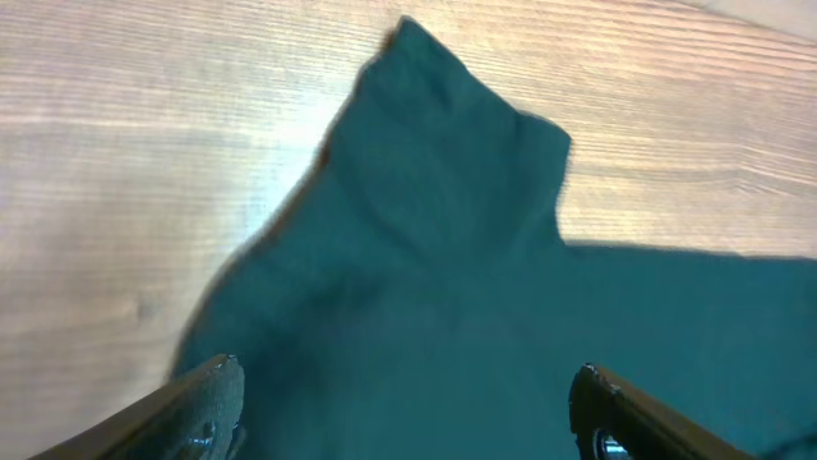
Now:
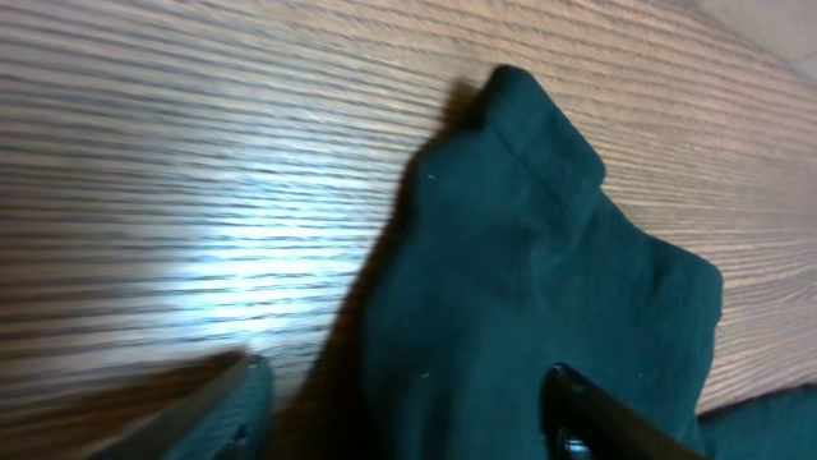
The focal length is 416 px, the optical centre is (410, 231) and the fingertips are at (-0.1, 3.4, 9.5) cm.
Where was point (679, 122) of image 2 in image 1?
[567, 50]
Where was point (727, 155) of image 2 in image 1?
[620, 74]
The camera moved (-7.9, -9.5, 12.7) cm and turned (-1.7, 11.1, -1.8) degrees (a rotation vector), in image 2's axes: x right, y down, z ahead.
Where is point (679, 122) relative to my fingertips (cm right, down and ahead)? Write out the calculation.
Same point in image 1: (567, 50)
Lens distortion: small
Corrected for the turn = (567, 50) rotated by (1.7, -11.1, 1.8) degrees = (487, 49)
Shift in x = 487 - 679 = -192 px
Pixels from centre = 487 - 410 = 77 px
Depth = (focal length × move right - pixels from centre × move ahead) / shift = (416 × (-7.9) - 77 × 12.7) / (-192) = (-3286.4 - 977.9) / (-192) = -4264.3 / (-192) = 22.2 cm
Right of the camera ≈ 14.6 cm
Down from the camera ≈ -5.9 cm
From the fingertips = (right, down, depth) - fingertips = (14.6, -5.9, 22.2) - (-0.1, 3.4, 9.5) = (14.7, -9.3, 12.7) cm
Between the fingers? no
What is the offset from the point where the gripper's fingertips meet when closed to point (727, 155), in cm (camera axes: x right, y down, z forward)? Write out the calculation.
Same point in image 1: (620, 74)
Lens distortion: small
Corrected for the turn = (620, 74) rotated by (1.7, -11.1, 1.8) degrees = (533, 77)
Shift in x = 533 - 727 = -194 px
Pixels from centre = 533 - 410 = 123 px
Depth = (focal length × move right - pixels from centre × move ahead) / shift = (416 × (-7.9) - 123 × 12.7) / (-194) = (-3286.4 - 1562.1) / (-194) = -4848.5 / (-194) = 25.0 cm
Right of the camera ≈ 19.3 cm
Down from the camera ≈ -4.6 cm
From the fingertips = (right, down, depth) - fingertips = (19.3, -4.6, 25.0) - (-0.1, 3.4, 9.5) = (19.4, -8.0, 15.5) cm
Between the fingers? no
